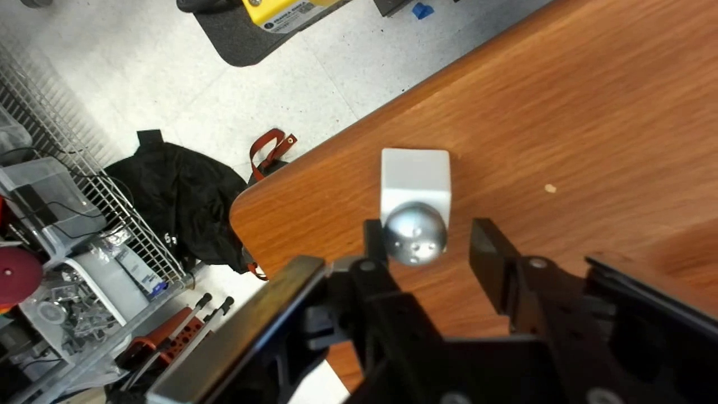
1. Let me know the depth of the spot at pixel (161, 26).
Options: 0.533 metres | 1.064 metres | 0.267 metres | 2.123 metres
1.064 metres
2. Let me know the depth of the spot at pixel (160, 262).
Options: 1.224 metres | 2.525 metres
1.224 metres
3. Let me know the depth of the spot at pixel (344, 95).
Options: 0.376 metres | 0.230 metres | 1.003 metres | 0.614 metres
1.003 metres
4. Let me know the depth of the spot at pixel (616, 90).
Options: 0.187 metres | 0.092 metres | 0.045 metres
0.187 metres
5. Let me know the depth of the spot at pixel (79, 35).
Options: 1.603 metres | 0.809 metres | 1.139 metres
1.139 metres
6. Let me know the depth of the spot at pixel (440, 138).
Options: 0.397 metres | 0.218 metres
0.218 metres
